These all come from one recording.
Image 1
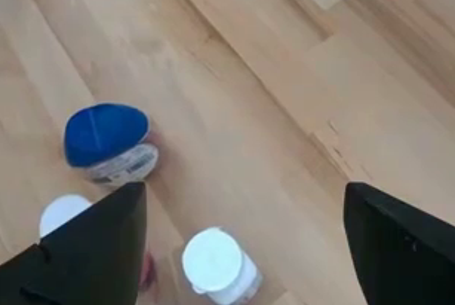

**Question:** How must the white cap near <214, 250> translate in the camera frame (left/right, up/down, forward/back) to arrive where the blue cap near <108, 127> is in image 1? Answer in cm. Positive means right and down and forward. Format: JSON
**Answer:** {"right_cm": -7.7, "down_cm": -8.0, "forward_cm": 4.3}

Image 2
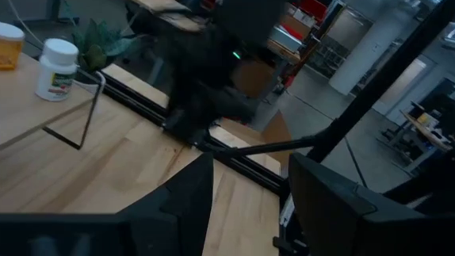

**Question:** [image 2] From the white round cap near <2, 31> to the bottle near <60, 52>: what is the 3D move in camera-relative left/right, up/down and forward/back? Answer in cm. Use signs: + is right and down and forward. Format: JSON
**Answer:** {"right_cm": 9.6, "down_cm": 3.4, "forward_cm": -0.6}

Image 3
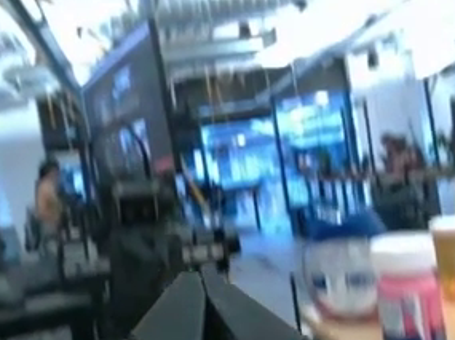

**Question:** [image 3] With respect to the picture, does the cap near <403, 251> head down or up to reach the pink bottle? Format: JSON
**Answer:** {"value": "down"}

